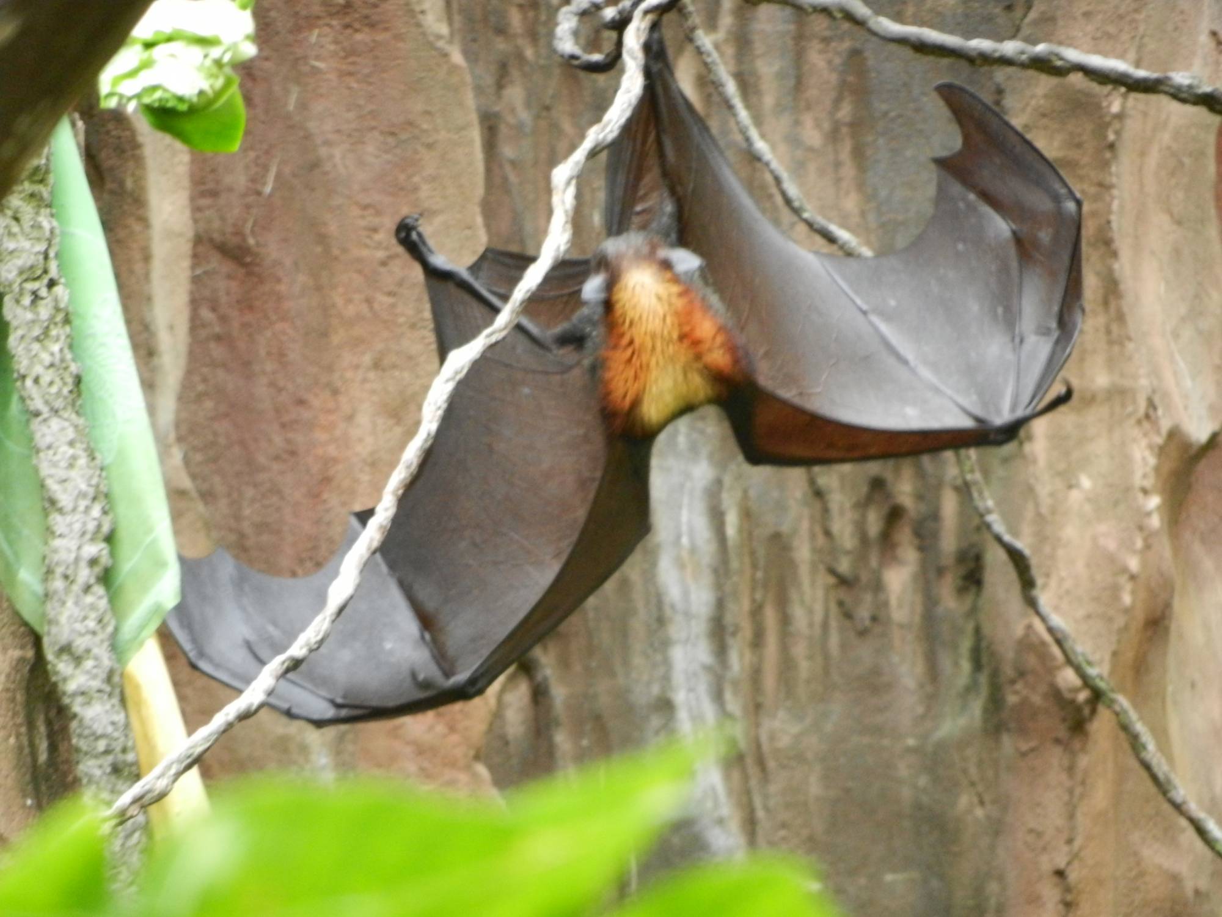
- lens-to-fruit bat seen at (646, 367) distance: 5 feet.
